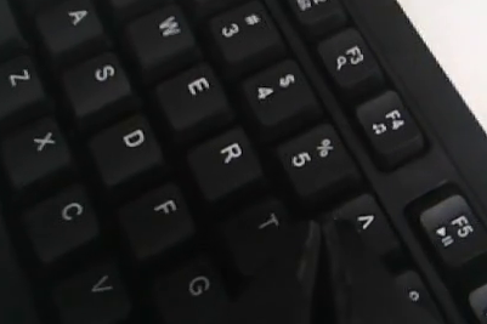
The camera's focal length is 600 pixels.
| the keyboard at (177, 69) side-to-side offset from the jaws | left by 0.03 metres |
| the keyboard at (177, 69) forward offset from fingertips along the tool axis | 0.04 metres |
